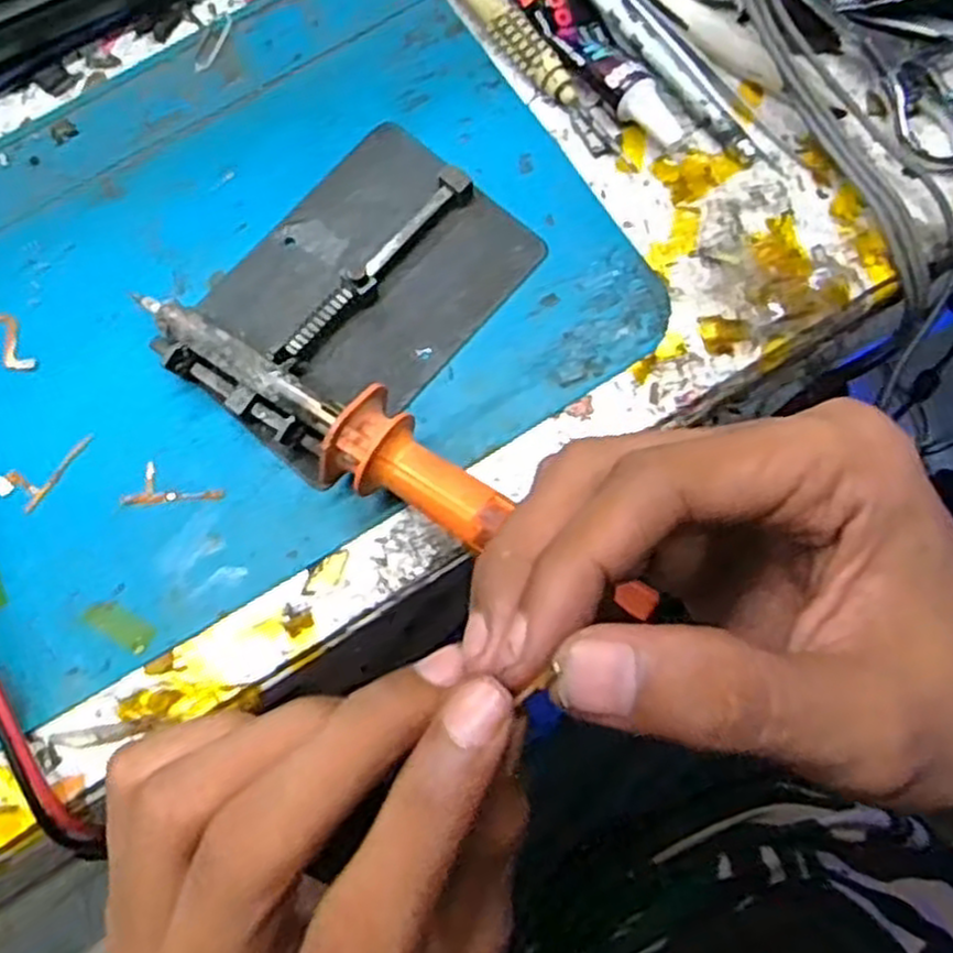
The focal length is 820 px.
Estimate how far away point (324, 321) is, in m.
0.272
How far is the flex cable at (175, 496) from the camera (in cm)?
27.6
